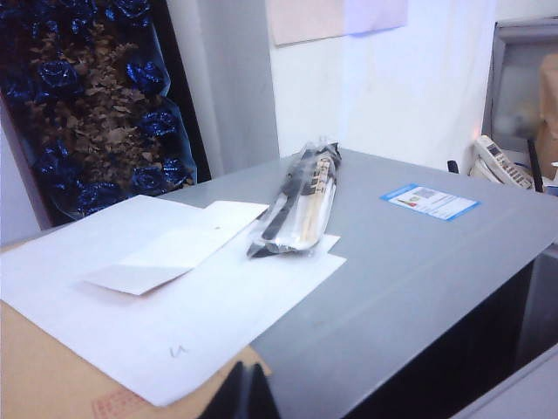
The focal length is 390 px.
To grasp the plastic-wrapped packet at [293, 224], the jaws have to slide right.
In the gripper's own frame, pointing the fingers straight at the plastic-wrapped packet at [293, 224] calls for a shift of 1.2 cm right and 6.6 cm down.
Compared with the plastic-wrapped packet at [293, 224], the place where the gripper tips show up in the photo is lower.
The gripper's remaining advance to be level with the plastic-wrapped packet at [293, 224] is 17.7 cm.
